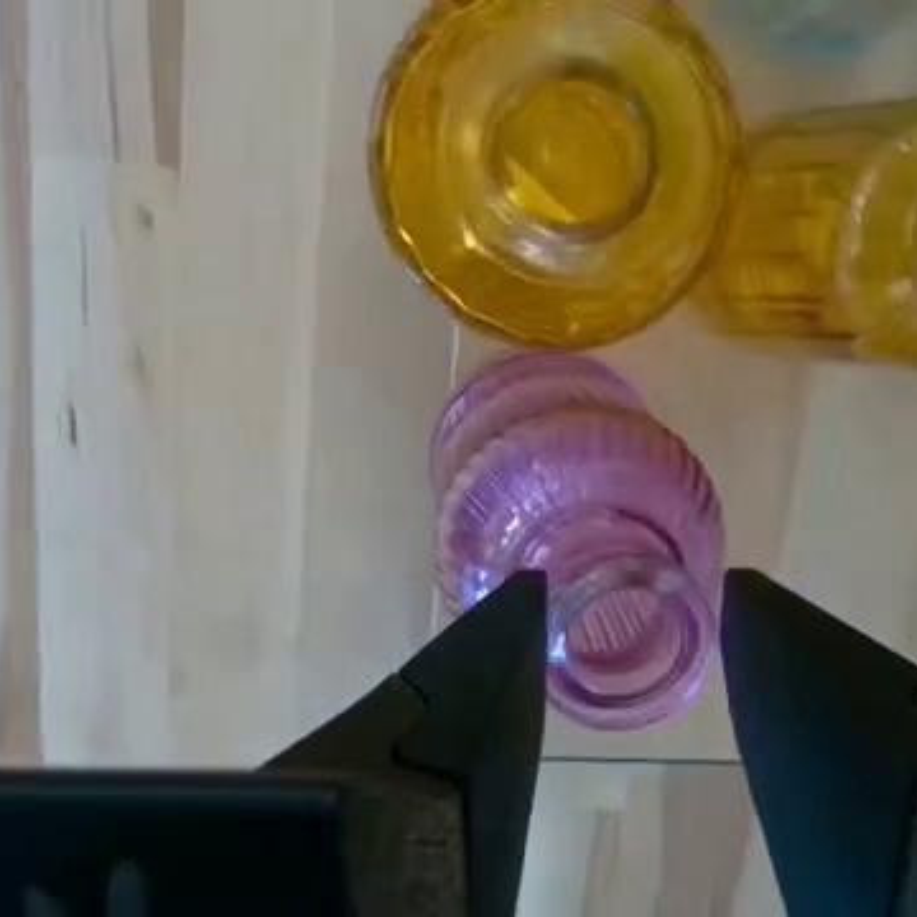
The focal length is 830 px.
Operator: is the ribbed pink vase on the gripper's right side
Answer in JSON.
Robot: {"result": false}
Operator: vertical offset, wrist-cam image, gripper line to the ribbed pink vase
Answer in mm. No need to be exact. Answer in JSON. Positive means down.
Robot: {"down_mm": -3}
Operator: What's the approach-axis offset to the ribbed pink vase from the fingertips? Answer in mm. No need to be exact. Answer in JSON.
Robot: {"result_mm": 37}
